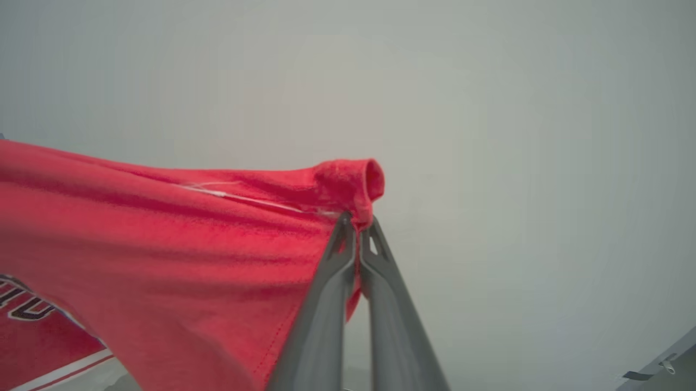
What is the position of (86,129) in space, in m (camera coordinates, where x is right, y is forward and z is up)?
(-0.365, 0.361, 0.091)

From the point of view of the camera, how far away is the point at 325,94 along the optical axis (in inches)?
16.56

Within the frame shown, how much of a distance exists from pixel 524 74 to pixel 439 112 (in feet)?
0.43

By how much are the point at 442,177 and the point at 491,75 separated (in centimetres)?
16.6

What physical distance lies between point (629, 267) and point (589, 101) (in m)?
0.23

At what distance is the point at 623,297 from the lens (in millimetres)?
338

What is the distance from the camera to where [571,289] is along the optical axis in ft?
1.16

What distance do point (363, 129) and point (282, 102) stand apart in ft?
0.44

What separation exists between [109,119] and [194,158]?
0.456 feet

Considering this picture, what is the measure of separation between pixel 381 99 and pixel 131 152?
14.41 inches

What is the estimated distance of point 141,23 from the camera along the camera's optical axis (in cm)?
41.4

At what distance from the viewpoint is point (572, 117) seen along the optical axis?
1.253 feet

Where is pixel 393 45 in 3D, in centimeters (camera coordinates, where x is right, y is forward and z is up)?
(7.0, 40.1, 22.5)

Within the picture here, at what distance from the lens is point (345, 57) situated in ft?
1.35

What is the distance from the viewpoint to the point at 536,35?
1.234 feet

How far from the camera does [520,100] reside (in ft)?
1.28

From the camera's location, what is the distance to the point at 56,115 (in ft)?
1.18

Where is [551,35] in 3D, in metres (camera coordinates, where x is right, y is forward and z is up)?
(0.295, 0.375, 0.230)
